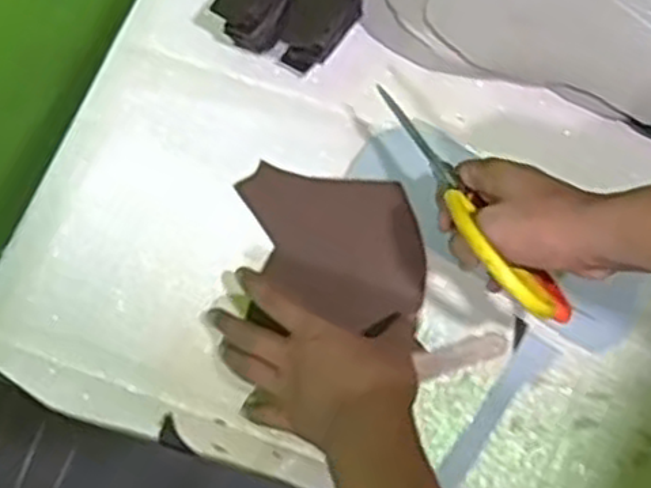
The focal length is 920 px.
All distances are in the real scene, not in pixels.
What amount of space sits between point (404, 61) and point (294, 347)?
0.280m

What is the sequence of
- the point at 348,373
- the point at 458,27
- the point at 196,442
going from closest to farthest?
1. the point at 348,373
2. the point at 196,442
3. the point at 458,27

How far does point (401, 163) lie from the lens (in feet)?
2.393

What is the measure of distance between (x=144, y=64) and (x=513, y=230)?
1.208 ft

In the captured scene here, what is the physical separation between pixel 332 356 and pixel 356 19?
0.314 metres

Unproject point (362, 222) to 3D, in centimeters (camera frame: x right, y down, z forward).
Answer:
(3.0, -1.8, 71.5)

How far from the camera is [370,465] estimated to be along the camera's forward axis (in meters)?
0.505

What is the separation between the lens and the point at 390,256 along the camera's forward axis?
707 millimetres

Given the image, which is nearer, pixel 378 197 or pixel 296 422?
pixel 296 422

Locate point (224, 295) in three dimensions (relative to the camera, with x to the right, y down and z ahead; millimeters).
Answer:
(-76, 39, 712)

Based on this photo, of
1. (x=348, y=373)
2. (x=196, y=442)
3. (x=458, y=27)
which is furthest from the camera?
(x=458, y=27)

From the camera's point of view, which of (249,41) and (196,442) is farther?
(249,41)

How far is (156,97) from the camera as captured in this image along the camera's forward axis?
2.495ft

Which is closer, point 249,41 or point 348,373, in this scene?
point 348,373

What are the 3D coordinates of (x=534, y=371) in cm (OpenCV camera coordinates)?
(15.6, 9.4, 68.0)

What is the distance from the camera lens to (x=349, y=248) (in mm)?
713

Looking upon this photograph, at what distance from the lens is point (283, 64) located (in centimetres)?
76.6

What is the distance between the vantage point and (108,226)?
735 millimetres

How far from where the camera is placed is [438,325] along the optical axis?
2.299ft

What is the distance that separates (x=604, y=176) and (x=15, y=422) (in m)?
0.492

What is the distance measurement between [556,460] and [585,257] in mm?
190

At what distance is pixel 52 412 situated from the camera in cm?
68.9

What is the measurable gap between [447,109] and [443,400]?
0.780ft
